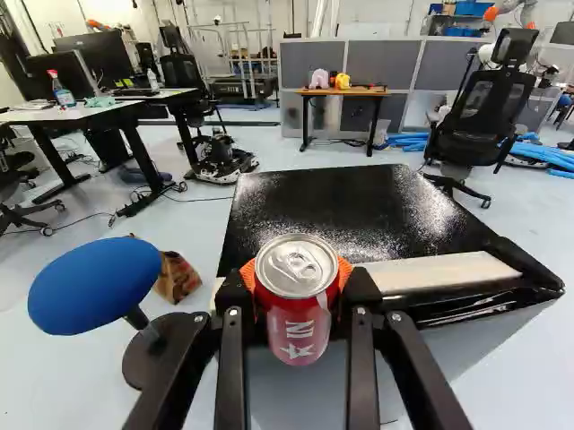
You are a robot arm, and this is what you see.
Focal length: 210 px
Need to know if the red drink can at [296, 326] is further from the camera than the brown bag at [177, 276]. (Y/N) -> N
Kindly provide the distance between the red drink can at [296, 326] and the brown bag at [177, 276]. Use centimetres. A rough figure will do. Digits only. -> 111
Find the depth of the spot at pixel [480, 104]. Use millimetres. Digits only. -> 1420
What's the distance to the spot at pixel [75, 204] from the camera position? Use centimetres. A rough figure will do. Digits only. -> 200
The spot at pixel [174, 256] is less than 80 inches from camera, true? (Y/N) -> Y
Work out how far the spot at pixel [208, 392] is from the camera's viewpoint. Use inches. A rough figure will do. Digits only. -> 33
